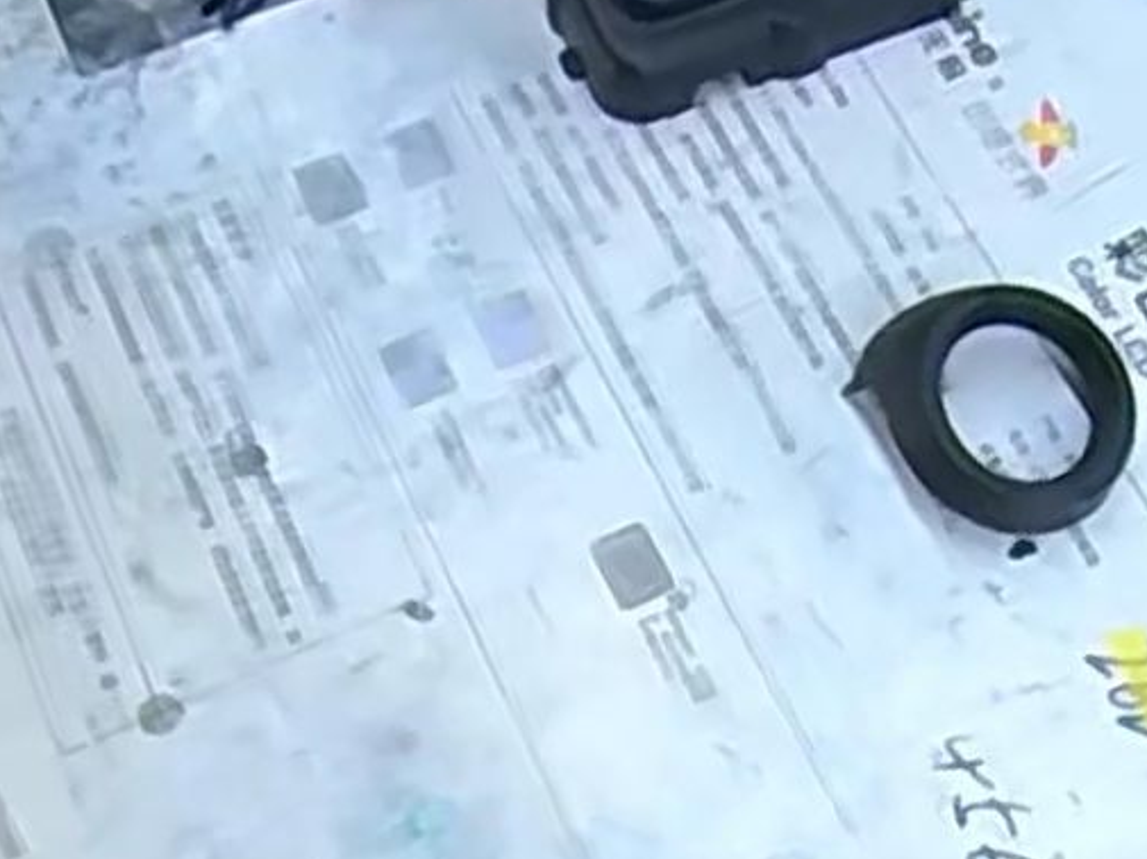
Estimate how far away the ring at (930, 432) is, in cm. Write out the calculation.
Opposite edges: (915, 304), (1087, 519)
True size: about 6.6 cm
Size in pixels = sqrt((1087 - 915)^2 + (519 - 304)^2) = 275 px
Focal length: about 1800 px
Depth = focal length * true size / size in pixels = 1800 * 6.6 / 275 = 43.2 cm
